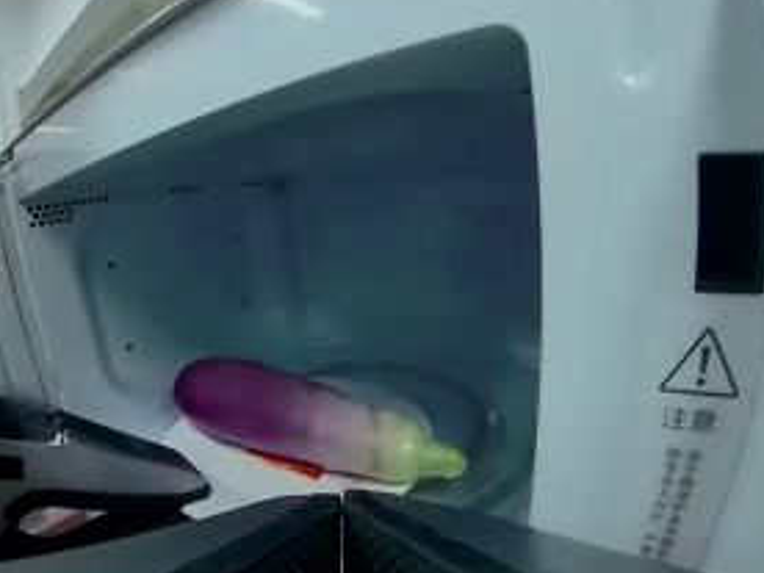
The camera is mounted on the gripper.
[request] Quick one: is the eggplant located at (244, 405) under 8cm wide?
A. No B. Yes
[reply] B
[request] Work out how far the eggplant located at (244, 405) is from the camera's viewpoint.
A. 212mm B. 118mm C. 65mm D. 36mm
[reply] A
